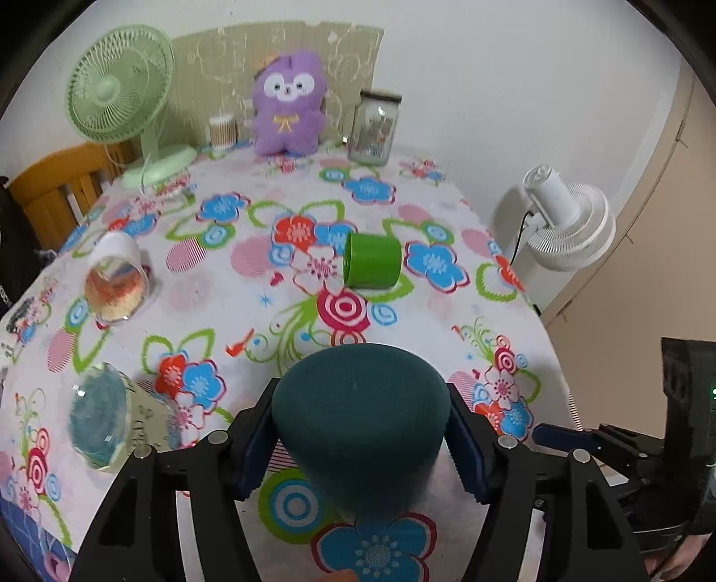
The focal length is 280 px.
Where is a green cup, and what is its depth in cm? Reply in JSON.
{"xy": [371, 257], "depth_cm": 23.4}
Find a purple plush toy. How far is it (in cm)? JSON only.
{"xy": [289, 89], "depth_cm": 35.4}
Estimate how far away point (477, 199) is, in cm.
70.0
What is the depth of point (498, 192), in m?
0.68
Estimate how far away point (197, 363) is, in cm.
19.5
